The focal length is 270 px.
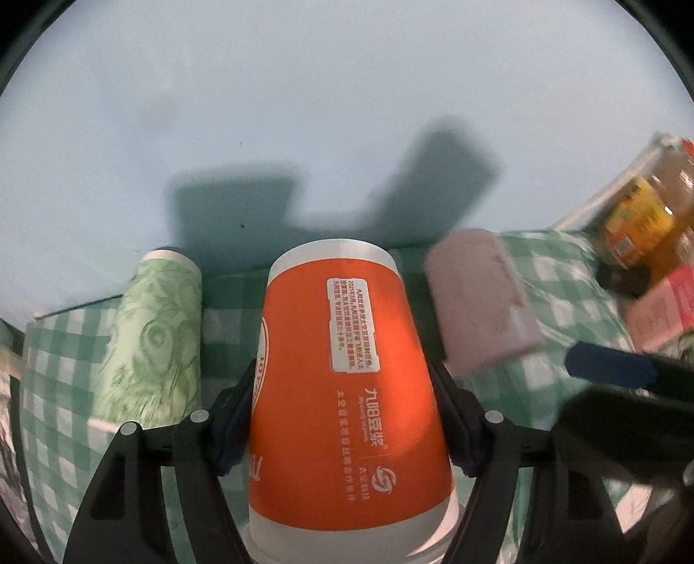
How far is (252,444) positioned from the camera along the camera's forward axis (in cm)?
7.5

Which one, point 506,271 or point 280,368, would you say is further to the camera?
point 506,271

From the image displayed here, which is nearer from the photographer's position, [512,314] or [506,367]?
[512,314]

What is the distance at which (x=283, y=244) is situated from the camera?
0.214 metres

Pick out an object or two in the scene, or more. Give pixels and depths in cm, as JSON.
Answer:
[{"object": "tapered orange paper cup", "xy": [342, 372], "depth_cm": 7.5}, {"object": "leaf-printed green cup", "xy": [156, 339], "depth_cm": 13.7}]

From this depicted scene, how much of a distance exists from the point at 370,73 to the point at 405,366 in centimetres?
13.9

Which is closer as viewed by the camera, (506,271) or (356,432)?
(356,432)

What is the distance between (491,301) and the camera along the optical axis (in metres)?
0.170

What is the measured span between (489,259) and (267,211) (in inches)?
6.61

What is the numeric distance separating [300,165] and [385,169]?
2.27 inches

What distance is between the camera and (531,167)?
178 mm

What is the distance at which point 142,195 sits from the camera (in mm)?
129

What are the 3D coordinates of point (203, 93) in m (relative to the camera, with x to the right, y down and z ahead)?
(-0.071, -0.099, 0.091)

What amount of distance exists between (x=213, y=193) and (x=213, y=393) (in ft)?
0.495

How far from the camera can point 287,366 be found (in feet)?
0.261

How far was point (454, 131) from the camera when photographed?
14.3cm

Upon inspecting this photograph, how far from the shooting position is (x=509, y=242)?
0.905 feet

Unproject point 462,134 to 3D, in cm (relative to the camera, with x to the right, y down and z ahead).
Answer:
(8.0, -10.7, 14.6)
